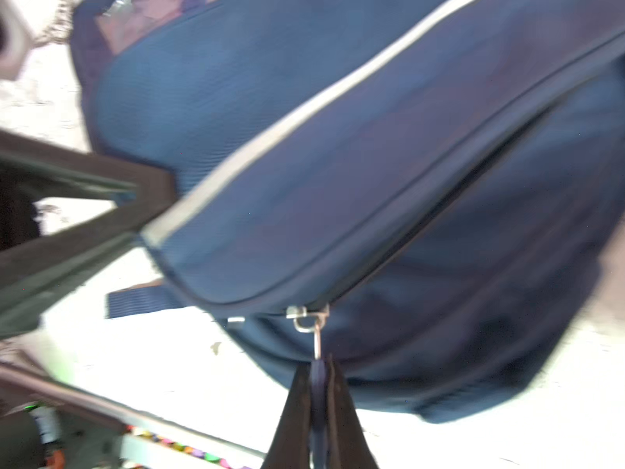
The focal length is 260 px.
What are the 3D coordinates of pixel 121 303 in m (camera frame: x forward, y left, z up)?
(0.286, 0.203, -0.068)

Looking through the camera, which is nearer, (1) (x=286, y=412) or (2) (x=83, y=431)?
(1) (x=286, y=412)

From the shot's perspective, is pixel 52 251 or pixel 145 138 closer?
pixel 52 251

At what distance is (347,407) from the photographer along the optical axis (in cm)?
7.3

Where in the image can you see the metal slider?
(308, 318)

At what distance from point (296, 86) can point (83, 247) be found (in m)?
0.096

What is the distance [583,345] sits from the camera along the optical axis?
19.4 centimetres

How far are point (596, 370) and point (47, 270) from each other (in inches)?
12.83

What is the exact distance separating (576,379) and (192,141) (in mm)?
293

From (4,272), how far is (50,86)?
0.393 meters

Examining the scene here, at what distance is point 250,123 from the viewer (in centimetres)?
10.3

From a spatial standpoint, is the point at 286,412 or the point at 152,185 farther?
the point at 152,185

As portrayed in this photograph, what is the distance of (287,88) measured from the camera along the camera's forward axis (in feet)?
0.340

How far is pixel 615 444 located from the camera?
0.611 ft

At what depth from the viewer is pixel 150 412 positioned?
0.269 m

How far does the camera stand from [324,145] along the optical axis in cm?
9.5

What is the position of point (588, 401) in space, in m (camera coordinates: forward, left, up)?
(0.191, -0.203, -0.114)

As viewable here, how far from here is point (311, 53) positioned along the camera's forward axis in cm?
11.0
